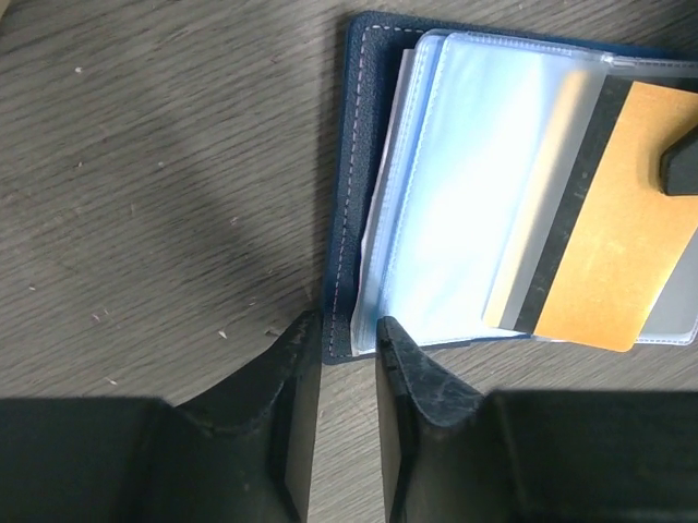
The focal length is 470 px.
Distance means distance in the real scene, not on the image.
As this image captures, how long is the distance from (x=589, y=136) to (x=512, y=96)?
27 mm

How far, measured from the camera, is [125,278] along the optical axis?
0.417 ft

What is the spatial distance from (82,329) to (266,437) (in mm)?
93

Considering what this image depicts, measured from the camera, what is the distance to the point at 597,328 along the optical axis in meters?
0.159

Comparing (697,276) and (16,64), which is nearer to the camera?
(16,64)

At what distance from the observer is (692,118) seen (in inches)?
5.11

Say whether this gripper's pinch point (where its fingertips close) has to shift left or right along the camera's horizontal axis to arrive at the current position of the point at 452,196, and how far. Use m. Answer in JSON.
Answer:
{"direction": "right", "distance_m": 0.032}

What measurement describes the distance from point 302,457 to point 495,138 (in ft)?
0.325

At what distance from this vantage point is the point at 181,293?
0.134 metres

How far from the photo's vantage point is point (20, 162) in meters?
0.108

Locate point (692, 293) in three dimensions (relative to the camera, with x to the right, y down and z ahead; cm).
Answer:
(12.5, 1.2, 16.9)

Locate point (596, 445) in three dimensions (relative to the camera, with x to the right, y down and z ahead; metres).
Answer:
(0.017, 0.012, 0.031)

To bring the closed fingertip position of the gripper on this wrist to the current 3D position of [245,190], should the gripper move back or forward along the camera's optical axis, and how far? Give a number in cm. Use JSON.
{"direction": "back", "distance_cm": 2.3}

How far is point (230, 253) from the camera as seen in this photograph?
133mm

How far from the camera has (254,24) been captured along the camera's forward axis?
0.111 metres

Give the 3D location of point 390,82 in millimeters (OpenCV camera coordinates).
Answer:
(11, -47, 123)

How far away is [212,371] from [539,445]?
0.428 feet

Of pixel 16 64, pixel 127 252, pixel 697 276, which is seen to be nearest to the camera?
pixel 16 64

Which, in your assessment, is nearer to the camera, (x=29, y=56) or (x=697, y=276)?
(x=29, y=56)

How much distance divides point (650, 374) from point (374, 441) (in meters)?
0.140

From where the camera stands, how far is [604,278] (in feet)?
0.497

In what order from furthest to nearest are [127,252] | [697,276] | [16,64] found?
[697,276], [127,252], [16,64]

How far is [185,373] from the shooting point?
0.476 feet

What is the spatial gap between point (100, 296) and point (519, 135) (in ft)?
0.412

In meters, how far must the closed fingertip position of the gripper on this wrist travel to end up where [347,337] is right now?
0.007

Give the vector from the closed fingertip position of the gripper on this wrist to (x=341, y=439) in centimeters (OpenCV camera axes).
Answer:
(-0.2, 4.9, 2.8)

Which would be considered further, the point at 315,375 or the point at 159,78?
the point at 315,375
